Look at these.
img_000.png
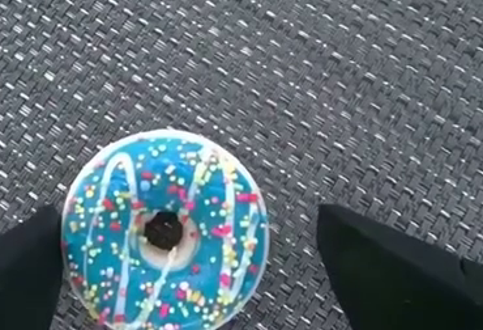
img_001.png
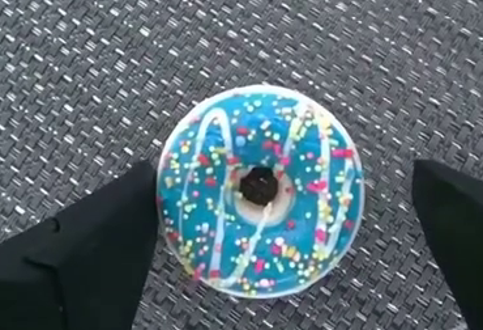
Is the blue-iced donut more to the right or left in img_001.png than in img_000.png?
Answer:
Right.
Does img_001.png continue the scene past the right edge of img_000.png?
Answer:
No.
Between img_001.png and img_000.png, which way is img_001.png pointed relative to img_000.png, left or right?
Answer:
Left.
